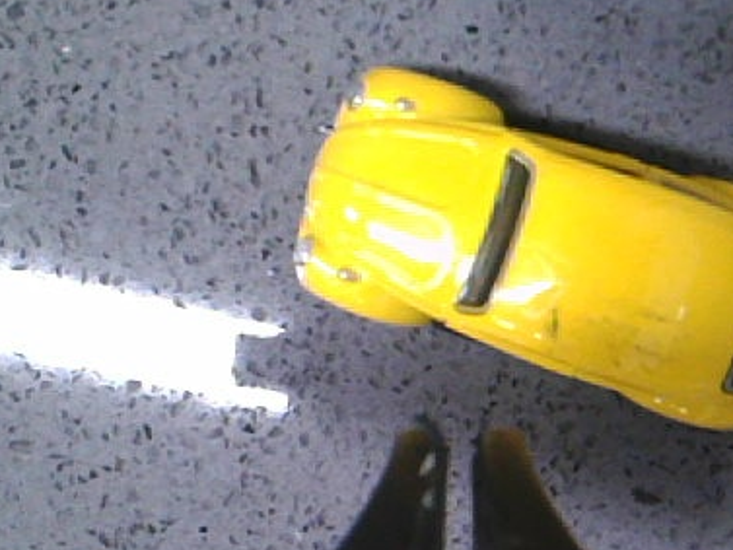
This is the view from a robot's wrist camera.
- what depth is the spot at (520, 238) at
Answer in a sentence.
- The camera depth at the spot at (520, 238) is 16.5cm.
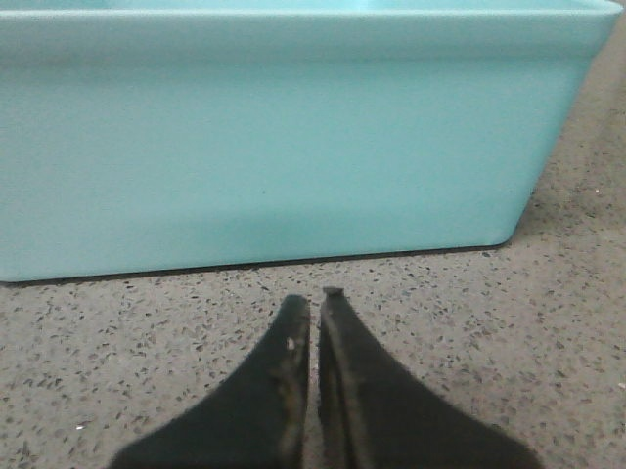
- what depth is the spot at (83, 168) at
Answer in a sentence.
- The camera depth at the spot at (83, 168) is 15.8cm.
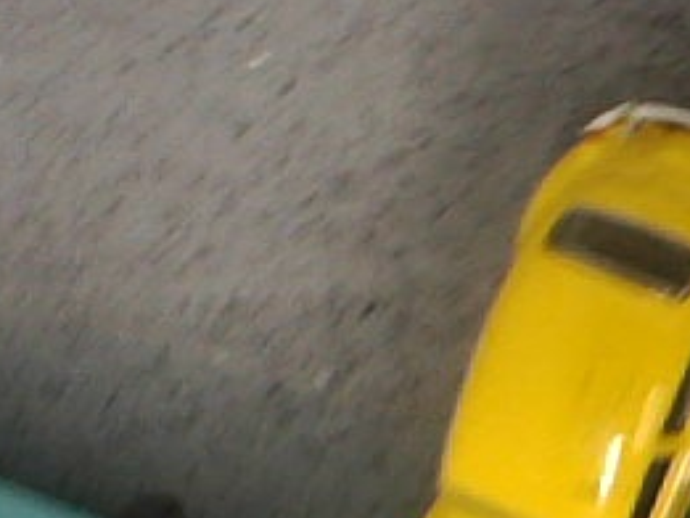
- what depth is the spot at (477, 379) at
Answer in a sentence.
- The camera depth at the spot at (477, 379) is 21.2cm.
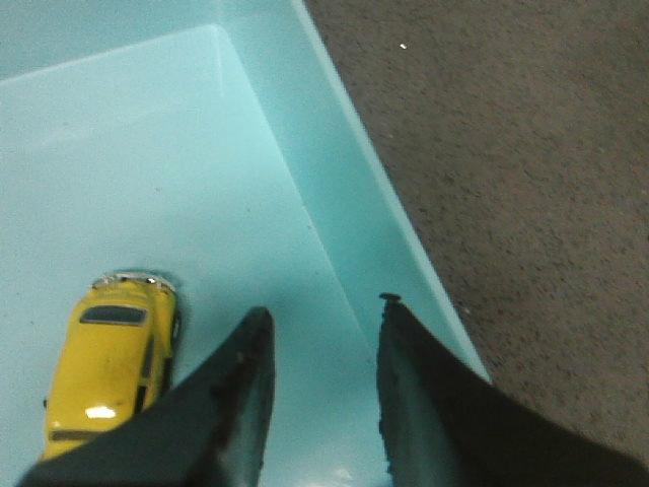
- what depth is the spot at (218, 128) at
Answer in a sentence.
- The camera depth at the spot at (218, 128) is 28.1cm.
